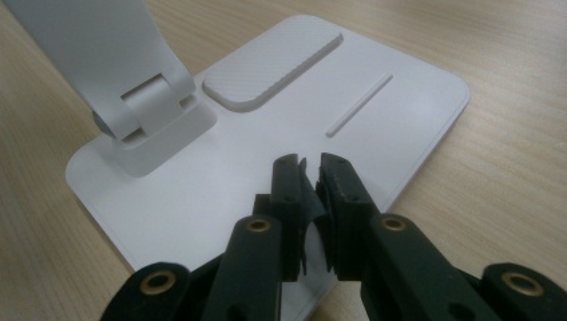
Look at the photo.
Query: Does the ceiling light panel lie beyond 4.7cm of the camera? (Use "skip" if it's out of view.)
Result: skip
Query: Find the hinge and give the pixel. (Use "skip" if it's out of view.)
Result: <154, 100>
